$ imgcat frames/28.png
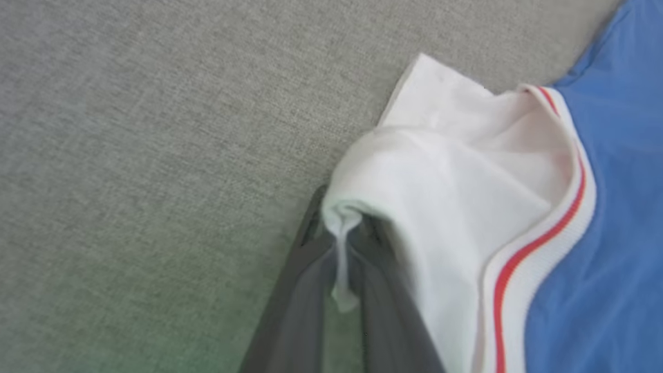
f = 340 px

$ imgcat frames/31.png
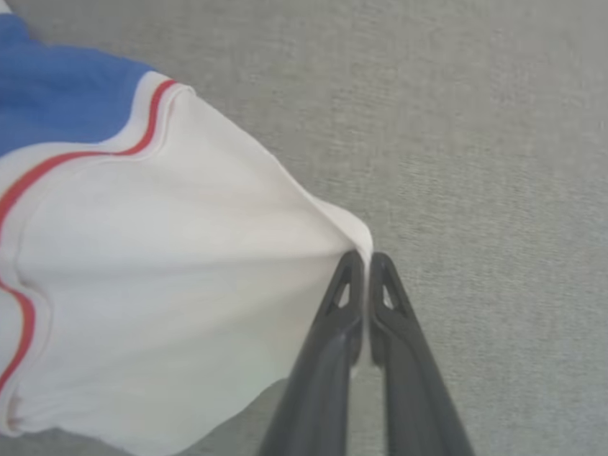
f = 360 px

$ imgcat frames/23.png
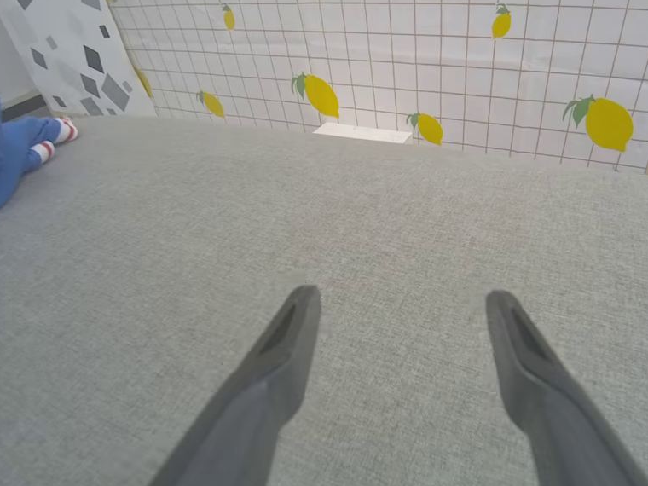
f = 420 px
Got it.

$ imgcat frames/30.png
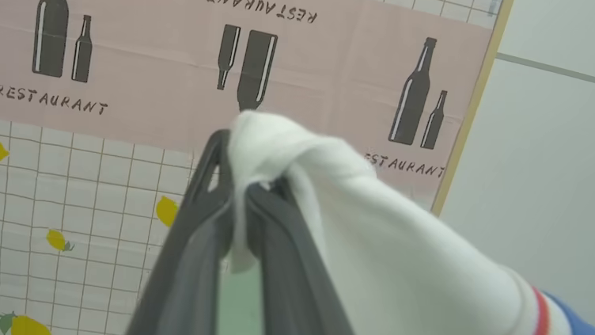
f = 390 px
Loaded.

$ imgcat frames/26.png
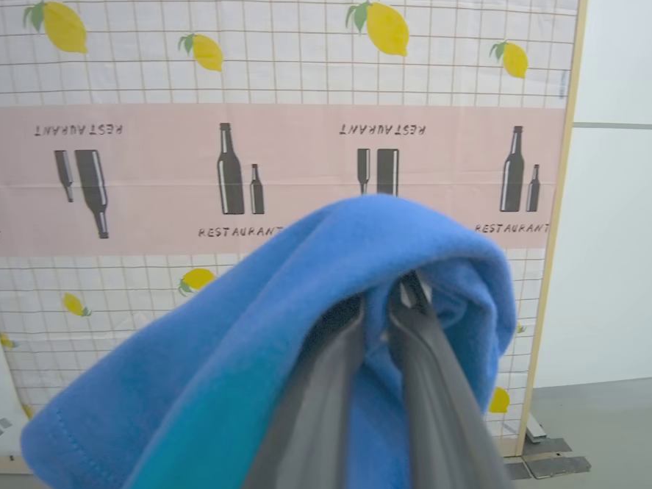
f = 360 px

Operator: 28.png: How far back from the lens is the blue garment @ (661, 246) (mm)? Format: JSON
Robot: {"value_mm": 150}
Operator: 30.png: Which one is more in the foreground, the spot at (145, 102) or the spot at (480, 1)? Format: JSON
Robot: {"value": "spot at (145, 102)"}
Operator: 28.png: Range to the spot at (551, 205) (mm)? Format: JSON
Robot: {"value_mm": 129}
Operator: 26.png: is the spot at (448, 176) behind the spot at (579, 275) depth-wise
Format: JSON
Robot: {"value": false}
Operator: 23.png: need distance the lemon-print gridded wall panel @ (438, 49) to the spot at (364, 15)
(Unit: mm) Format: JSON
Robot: {"value_mm": 157}
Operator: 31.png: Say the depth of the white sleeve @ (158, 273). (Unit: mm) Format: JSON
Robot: {"value_mm": 142}
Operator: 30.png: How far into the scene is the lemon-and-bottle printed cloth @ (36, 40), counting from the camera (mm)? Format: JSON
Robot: {"value_mm": 497}
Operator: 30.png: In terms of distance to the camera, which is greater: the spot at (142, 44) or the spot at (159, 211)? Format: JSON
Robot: {"value": "spot at (159, 211)"}
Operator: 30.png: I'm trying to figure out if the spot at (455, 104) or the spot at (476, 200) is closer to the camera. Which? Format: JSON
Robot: {"value": "spot at (455, 104)"}
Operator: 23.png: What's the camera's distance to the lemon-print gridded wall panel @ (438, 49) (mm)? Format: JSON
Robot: {"value_mm": 766}
